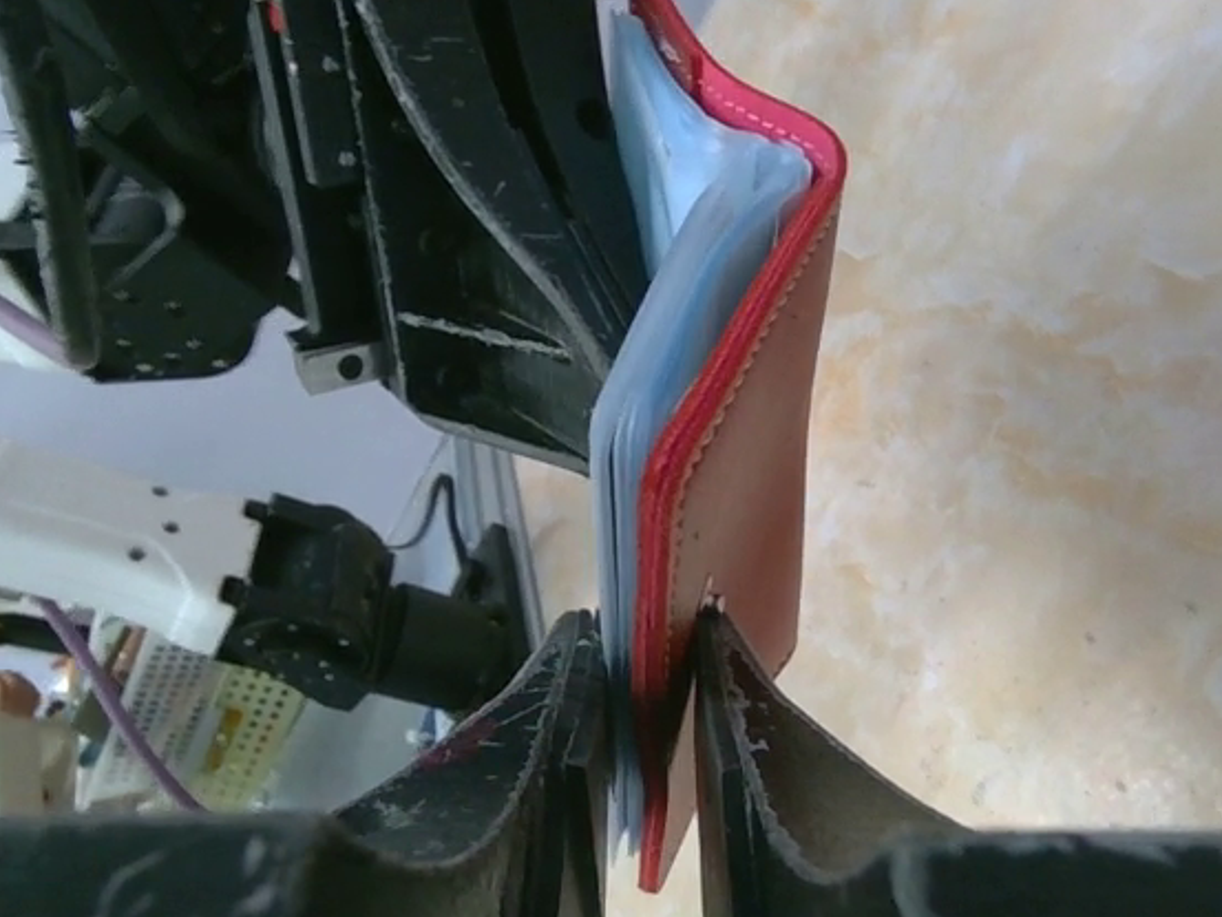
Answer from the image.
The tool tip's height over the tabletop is 13 cm.
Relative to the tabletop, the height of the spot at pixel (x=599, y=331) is 14 cm.
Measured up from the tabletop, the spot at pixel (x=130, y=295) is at 23 cm.
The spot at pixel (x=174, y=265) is 22 cm above the tabletop.
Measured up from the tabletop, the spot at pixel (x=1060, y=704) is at 0 cm.
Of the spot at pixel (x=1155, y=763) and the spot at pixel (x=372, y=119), the spot at pixel (x=1155, y=763) is lower.
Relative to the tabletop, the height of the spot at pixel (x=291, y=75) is 20 cm.
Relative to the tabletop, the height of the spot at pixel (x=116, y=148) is 24 cm.
